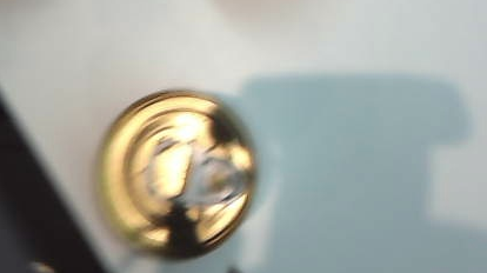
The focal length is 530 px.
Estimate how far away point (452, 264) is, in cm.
19.7
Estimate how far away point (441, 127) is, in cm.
20.2
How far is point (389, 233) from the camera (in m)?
0.201
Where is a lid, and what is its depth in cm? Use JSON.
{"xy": [177, 178], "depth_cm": 18.1}
